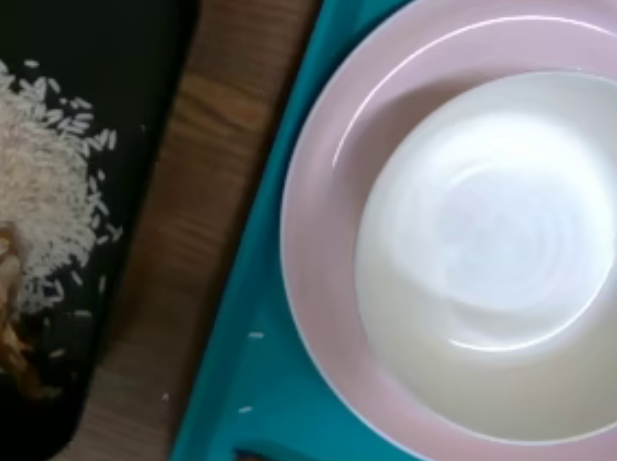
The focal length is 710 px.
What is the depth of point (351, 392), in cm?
25.7
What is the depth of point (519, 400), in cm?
25.3
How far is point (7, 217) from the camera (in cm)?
25.2
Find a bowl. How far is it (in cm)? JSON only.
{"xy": [543, 237], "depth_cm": 26.5}
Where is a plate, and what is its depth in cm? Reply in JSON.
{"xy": [556, 14], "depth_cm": 24.6}
